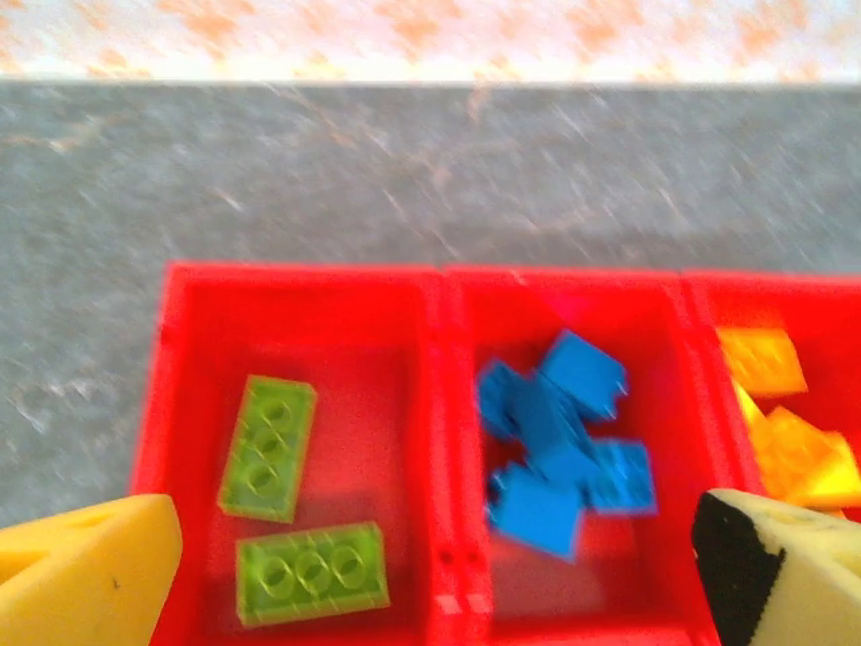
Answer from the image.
**From the camera's view, can you rule out the orange-yellow bricks at 787,432 being to the left of the blue bricks at 560,444?
Options: yes | no**
yes

**To hide the blue bricks at 560,444, which half of the photo should you cover, the right or left?
Options: left | right**
right

**If the orange-yellow bricks at 787,432 were nudged away from the picture's centre line, which way would it travel, left or right?
Options: left | right**
right

